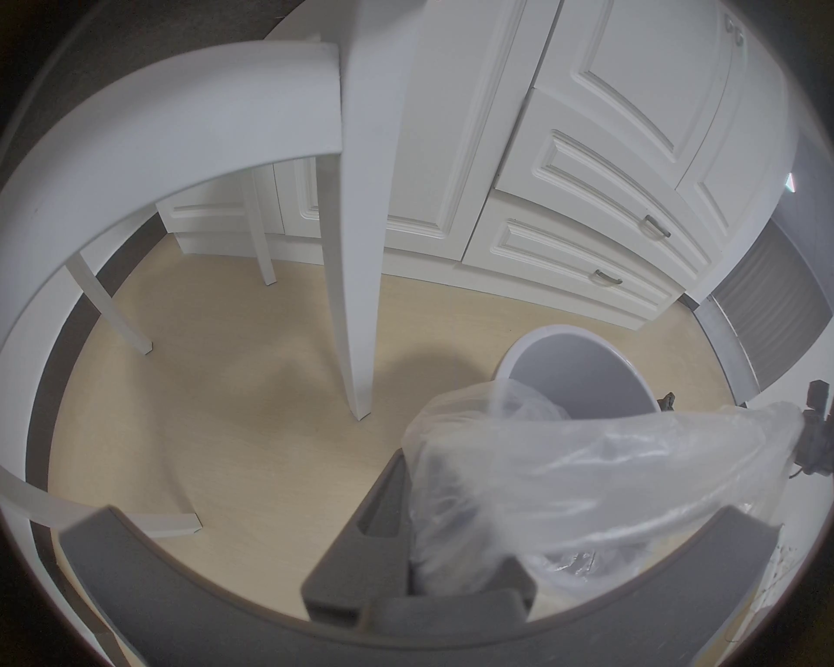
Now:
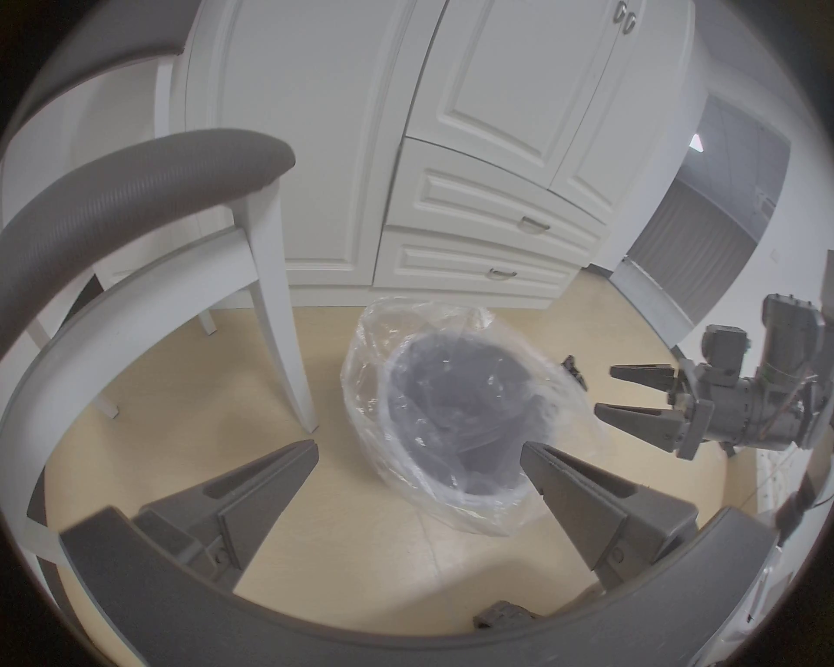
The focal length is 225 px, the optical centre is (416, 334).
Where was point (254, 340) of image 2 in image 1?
[316, 299]
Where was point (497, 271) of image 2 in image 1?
[602, 273]
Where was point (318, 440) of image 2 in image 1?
[366, 431]
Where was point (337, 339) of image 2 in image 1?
[410, 316]
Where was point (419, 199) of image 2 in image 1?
[539, 166]
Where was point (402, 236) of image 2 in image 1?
[509, 207]
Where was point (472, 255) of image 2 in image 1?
[581, 249]
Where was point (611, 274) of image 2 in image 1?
[697, 307]
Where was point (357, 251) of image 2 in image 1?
[453, 217]
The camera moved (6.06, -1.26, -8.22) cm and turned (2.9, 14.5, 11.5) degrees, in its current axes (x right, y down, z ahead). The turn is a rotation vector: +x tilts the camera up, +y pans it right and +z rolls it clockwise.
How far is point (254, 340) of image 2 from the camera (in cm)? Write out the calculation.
Same point in image 1: (316, 299)
Lens distortion: too large to triangulate
Depth ≈ 47.4 cm
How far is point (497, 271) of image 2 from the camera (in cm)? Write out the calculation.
Same point in image 1: (602, 273)
Lens distortion: too large to triangulate
Depth ≈ 65.8 cm
